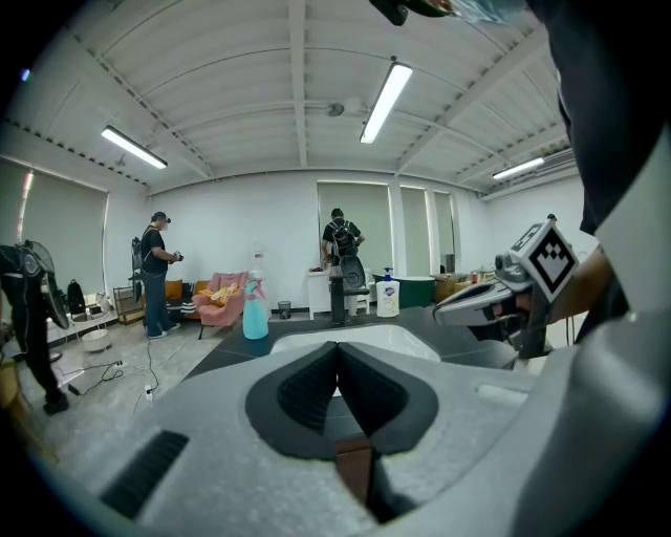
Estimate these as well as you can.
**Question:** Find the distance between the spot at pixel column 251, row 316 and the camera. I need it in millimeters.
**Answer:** about 460mm

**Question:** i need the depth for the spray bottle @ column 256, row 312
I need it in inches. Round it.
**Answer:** about 19in

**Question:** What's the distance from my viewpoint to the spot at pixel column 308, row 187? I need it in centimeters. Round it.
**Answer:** about 287cm

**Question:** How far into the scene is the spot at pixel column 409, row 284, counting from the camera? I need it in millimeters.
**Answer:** about 2642mm

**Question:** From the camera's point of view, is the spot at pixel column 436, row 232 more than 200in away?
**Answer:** no

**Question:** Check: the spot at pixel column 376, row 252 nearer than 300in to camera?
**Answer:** yes

